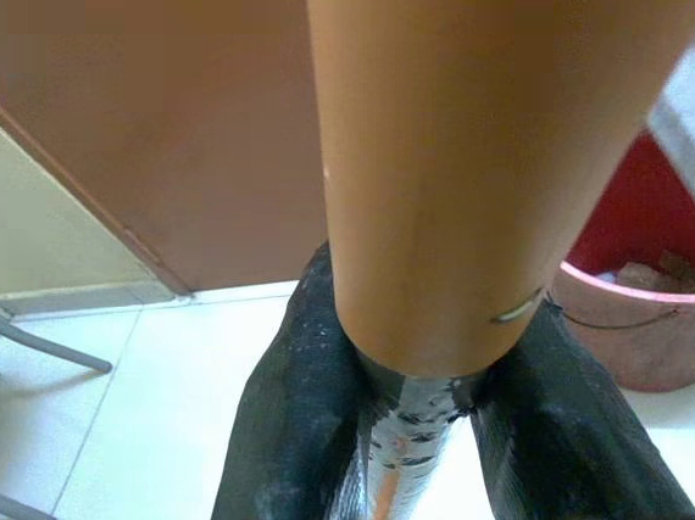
(1) closest to cam between the thick orange broom handle at 455,151 and the surface at 85,467? Tell me briefly.
Solution: It's the thick orange broom handle at 455,151.
(2) Let me know the depth of the surface at 50,129. (in centimetres) Tell me briefly.
Solution: Maybe 81.2 cm.
(3) Give me the range from the camera to the surface at 83,513. (in centimetres) Tell me briefly.
Solution: Looks like 86.7 cm.
(4) Taking depth into account, what's the distance between the surface at 367,364 and the surface at 354,397 (centimetres)? Tell me briefly.
Solution: The distance is about 0.6 cm.
(5) Which is more close to camera, the surface at 59,382 or the surface at 42,166? Tell me briefly.
Solution: That's the surface at 42,166.
(6) The surface at 367,364 closer than 4.1 cm to the lens?
Solution: No.
(7) Range to the surface at 354,397 (centimetres)? Tell me briefly.
Solution: 6.2 cm.
